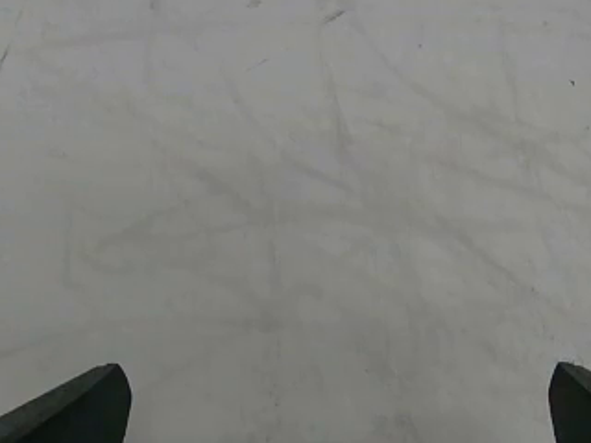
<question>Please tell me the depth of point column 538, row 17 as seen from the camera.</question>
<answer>10.0 inches</answer>
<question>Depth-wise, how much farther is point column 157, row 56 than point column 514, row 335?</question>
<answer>2.0 inches</answer>
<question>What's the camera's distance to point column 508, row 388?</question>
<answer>7.7 inches</answer>
